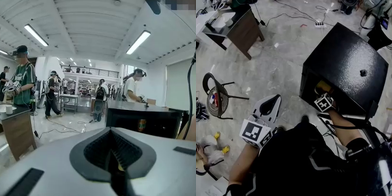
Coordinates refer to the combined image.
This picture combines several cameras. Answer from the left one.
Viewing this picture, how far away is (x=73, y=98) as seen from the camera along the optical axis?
304.8 cm

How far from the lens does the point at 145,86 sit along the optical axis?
10.722 feet

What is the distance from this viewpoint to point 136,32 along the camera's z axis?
1.354 metres

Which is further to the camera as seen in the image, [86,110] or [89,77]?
[89,77]

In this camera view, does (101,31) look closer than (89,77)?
Yes

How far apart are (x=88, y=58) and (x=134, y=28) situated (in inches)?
91.72

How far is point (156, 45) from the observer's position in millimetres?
1552

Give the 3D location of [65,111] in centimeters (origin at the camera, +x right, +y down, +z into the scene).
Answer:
(-148.6, 61.6, 321.5)

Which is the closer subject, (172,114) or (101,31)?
(172,114)

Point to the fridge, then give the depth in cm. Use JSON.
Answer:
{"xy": [147, 121], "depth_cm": 39.3}

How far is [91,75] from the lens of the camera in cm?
430.7

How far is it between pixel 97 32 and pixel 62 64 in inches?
160.64

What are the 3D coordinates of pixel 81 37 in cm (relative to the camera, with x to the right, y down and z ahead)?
(-63.4, -203.4, 198.3)

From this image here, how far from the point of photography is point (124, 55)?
2.781 m

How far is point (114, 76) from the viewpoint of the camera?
14.033 ft

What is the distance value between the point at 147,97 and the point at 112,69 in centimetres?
261.3

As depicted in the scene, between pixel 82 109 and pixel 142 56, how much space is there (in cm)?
361.1

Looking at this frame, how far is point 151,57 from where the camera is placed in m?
2.313
